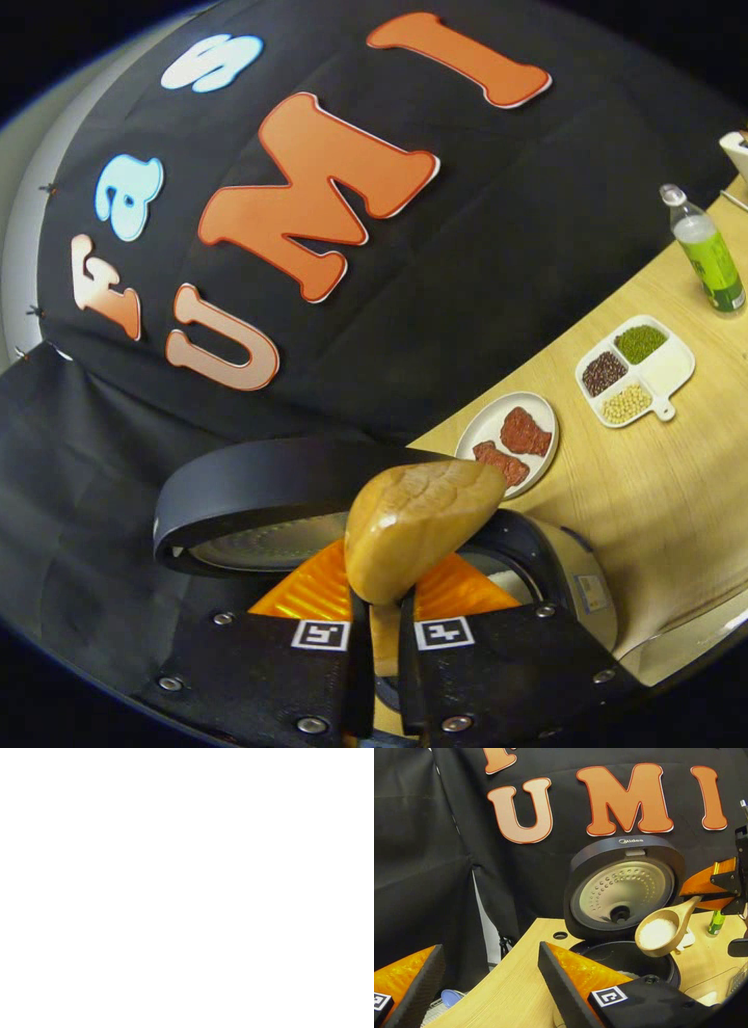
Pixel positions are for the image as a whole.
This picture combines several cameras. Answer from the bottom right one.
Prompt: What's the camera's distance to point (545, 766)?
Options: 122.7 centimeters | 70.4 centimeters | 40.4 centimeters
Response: 70.4 centimeters

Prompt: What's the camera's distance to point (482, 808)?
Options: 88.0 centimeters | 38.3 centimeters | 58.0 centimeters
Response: 88.0 centimeters

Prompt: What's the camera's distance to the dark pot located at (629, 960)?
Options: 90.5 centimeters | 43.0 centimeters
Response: 43.0 centimeters

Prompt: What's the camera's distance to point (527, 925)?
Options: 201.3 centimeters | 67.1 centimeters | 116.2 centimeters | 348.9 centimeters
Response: 116.2 centimeters

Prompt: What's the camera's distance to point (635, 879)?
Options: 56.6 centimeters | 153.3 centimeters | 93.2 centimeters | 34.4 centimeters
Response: 34.4 centimeters

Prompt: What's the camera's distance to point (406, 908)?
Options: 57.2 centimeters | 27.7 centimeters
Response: 57.2 centimeters

